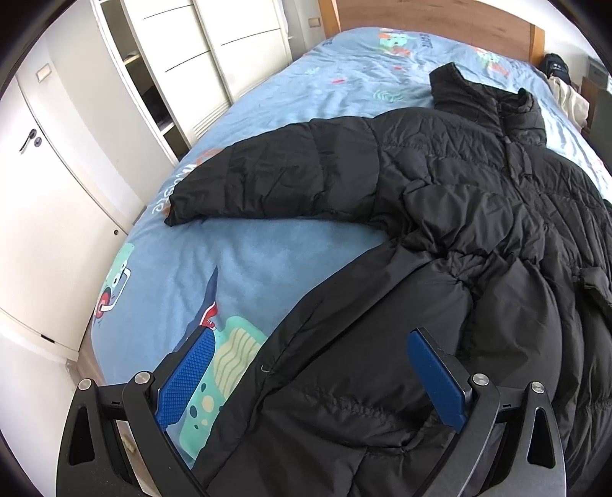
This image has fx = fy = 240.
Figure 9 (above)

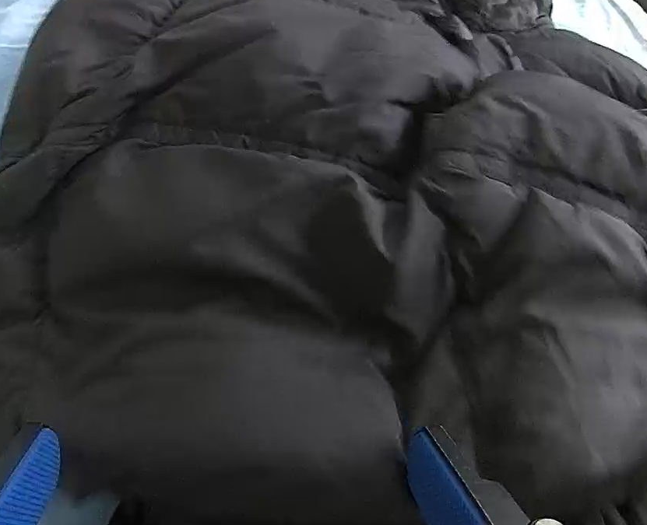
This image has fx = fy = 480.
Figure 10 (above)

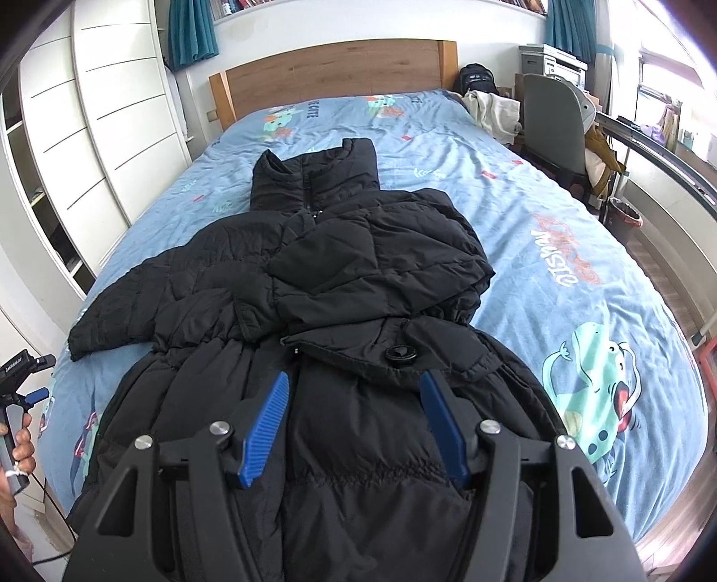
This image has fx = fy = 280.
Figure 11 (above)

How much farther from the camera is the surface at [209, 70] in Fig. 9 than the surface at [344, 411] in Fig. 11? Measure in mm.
537 millimetres.
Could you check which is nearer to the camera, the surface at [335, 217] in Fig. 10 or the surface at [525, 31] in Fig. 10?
The surface at [335, 217] in Fig. 10.
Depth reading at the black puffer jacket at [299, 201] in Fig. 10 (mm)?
134 millimetres.
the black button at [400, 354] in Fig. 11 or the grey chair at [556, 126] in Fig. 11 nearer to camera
The black button.
